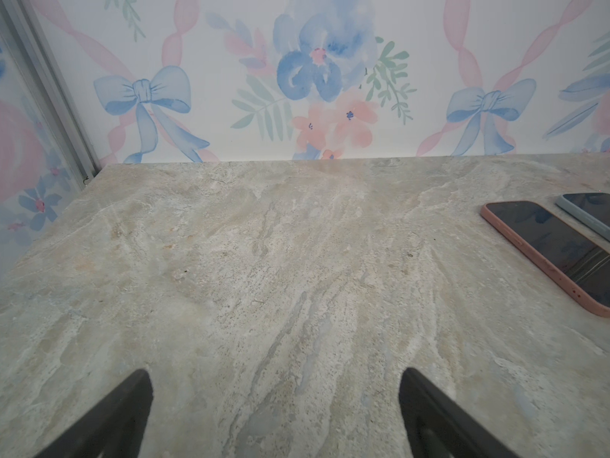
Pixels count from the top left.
To reach the pink phone case at x=570, y=287, the hand has to go right.
Only counting the approach direction, the pink phone case at x=570, y=287 is forward of the fingertip plane by 0.126 m.
